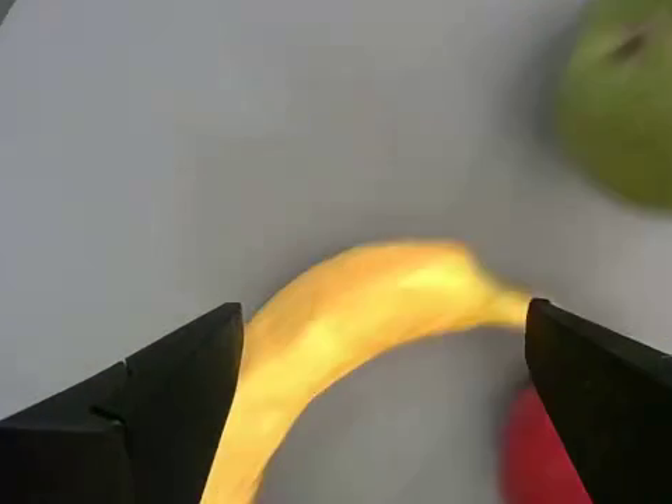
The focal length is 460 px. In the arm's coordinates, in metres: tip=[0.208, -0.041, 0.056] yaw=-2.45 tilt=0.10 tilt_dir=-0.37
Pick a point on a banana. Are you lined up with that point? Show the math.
Banana: at (395, 293)
Going straight down, the gripper lands at: (389, 275)
Error right in the picture ≈ 0.002 m
Error up in the picture ≈ -0.005 m
Picture right, in the arm's axes = (cos(yaw), sin(yaw)) = (cos(-2.45), sin(-2.45)) = (-0.770, -0.638)
Picture up, in the arm's axes = (-sin(yaw), cos(yaw)) = (0.638, -0.770)
Move = error right × picture right + error up × picture up = 0.002 × (-0.770, -0.638) + (-0.005) × (0.638, -0.770) = (-0.005, 0.003) m
New position = tip + move = (0.208, -0.041) + (-0.005, 0.003) = (0.203, -0.038) m
Distance to move = √((-0.005)² + 0.003²) = 0.006 m
Lined up (within 0.02 m)? 0.006 < 0.02, so yes
